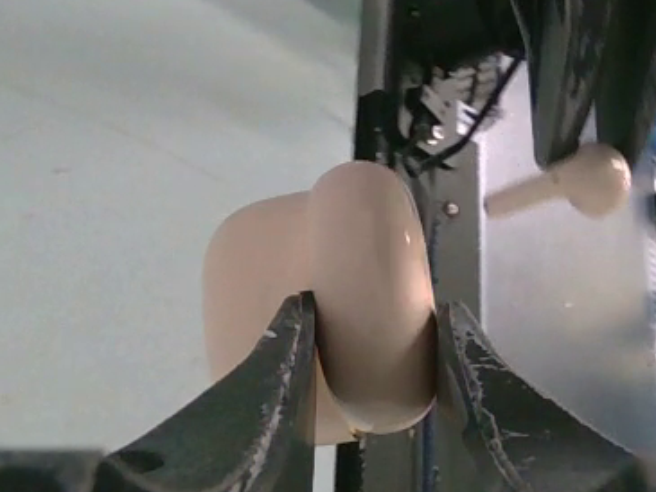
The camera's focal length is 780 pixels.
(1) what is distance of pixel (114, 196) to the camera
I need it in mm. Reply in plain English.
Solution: Estimated at 363 mm.
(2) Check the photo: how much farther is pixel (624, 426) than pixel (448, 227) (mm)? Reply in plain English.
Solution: 161 mm behind.
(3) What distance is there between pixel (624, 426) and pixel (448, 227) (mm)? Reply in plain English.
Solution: Roughly 310 mm in a straight line.
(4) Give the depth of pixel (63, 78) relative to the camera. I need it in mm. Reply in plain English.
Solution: The depth is 356 mm.
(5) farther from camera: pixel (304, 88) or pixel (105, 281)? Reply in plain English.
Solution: Pixel (304, 88) is deeper.
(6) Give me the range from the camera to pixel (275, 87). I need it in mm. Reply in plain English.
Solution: The depth is 456 mm.
